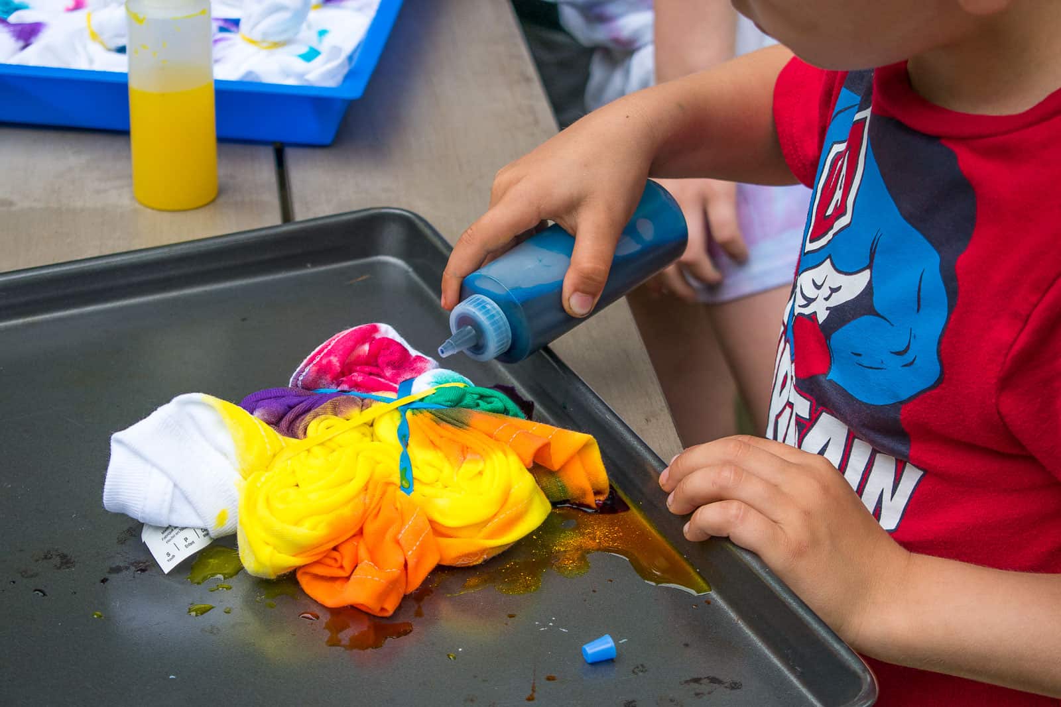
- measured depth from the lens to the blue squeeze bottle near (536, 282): 0.800 m
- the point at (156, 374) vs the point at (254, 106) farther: the point at (254, 106)
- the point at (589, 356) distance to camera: 0.911 m
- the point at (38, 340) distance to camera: 0.844 m
